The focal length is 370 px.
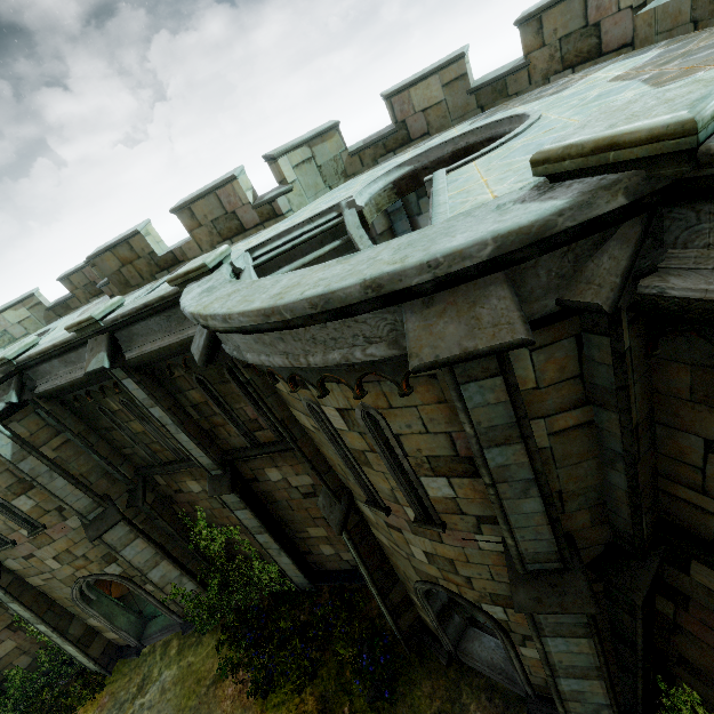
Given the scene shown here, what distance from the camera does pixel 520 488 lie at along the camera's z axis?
405 centimetres

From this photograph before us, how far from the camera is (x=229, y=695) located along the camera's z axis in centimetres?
1074

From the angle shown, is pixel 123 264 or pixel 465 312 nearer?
pixel 465 312

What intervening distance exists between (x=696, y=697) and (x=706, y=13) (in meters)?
10.7

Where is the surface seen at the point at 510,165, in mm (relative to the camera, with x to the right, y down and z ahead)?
(1768, -2214, 4221)

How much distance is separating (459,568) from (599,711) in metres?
3.31

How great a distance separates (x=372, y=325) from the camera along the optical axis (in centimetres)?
325

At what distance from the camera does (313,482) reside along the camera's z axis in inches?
397

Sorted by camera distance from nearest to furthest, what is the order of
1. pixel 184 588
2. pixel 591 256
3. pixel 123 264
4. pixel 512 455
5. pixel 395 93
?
pixel 591 256 < pixel 512 455 < pixel 395 93 < pixel 123 264 < pixel 184 588

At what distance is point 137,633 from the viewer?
13334 mm

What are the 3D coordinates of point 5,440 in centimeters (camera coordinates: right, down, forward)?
(-902, 214, 941)

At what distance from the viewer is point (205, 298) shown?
499 centimetres

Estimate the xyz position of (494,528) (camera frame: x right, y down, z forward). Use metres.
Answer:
(1.94, 2.43, 5.16)

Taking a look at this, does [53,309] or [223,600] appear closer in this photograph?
[223,600]

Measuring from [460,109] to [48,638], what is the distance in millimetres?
21020

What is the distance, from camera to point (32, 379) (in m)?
9.63

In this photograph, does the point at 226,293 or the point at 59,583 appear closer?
the point at 226,293

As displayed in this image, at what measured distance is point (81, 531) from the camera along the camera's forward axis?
36.5 ft

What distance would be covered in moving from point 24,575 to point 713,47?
1964 cm

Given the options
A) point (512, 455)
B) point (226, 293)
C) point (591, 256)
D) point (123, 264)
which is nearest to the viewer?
point (591, 256)

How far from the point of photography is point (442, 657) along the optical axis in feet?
30.3

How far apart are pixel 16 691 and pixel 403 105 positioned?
76.1ft

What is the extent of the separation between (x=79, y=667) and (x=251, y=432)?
12.9 m
